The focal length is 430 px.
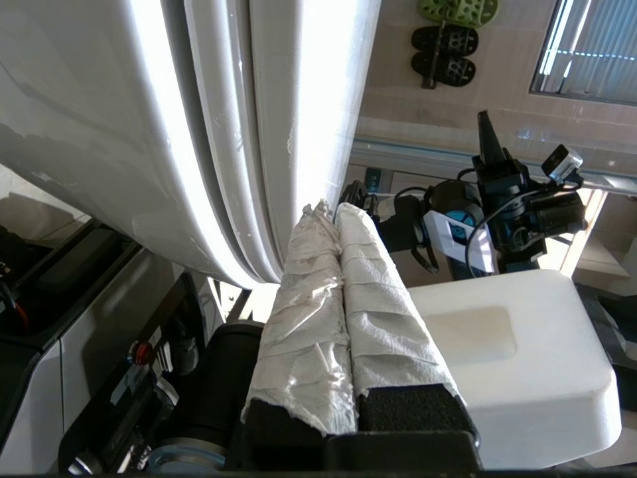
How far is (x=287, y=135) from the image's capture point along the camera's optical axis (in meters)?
0.132

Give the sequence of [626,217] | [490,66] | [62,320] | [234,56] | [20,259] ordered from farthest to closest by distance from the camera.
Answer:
[626,217] → [490,66] → [20,259] → [62,320] → [234,56]

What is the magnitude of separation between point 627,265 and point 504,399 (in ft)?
9.361

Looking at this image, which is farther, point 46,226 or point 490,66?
point 490,66

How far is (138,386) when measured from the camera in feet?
1.731

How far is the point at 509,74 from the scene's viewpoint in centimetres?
168.6

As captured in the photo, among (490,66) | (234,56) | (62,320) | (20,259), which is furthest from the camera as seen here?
(490,66)

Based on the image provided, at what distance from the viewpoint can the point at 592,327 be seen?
0.332m

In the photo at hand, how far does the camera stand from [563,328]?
340 mm

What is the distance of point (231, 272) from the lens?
20.1 cm

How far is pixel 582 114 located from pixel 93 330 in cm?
184.7

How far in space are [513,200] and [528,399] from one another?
15.53 inches

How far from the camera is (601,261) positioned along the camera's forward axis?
266.0 cm

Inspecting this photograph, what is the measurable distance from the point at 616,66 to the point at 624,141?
0.271 metres

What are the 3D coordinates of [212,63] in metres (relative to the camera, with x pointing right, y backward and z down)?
(-0.027, -0.108, -0.044)

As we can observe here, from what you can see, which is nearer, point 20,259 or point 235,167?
point 235,167

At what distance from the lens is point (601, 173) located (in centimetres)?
119.2

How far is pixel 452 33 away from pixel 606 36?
1.741 feet

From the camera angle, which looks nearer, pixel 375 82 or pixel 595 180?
pixel 595 180

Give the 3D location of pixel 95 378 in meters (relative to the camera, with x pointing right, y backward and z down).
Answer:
(-0.213, -0.398, 0.133)

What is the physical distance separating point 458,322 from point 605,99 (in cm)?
168.2

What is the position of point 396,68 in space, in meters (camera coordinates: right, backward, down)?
(0.307, -1.748, -0.679)

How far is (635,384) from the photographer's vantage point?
1.007 ft
